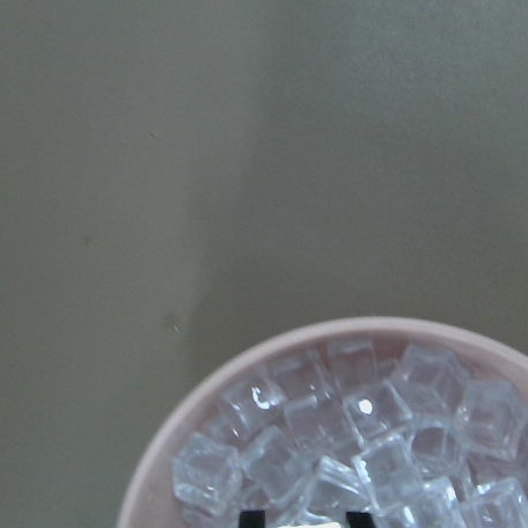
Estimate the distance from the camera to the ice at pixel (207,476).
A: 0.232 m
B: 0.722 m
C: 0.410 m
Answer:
A: 0.232 m
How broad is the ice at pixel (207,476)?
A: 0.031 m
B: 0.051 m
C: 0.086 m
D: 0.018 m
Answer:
A: 0.031 m
